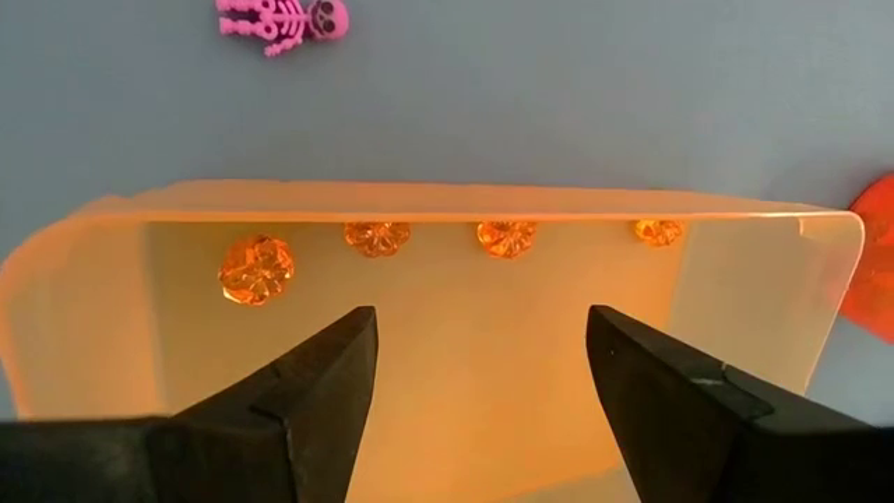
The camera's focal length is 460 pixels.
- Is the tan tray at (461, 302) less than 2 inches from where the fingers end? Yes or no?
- No
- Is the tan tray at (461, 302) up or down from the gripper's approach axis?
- Down
